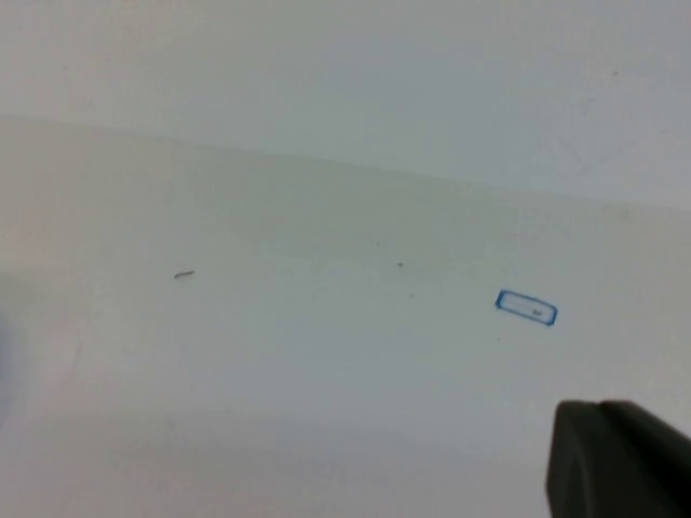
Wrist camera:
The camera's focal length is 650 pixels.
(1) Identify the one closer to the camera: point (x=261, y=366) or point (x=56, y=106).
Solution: Point (x=261, y=366)
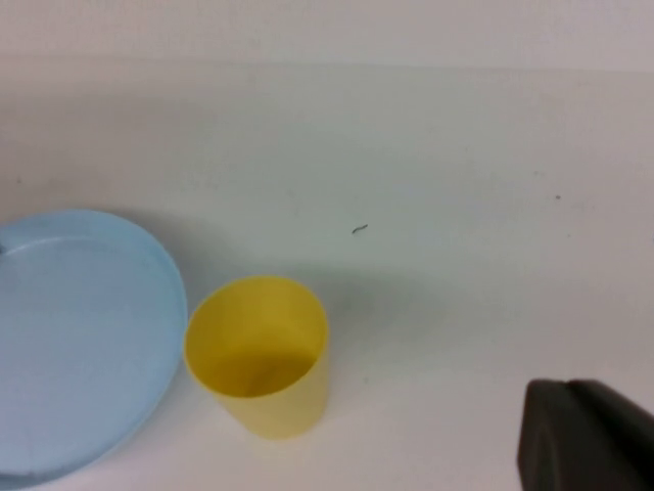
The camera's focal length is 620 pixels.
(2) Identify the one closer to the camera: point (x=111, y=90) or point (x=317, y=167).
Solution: Point (x=317, y=167)
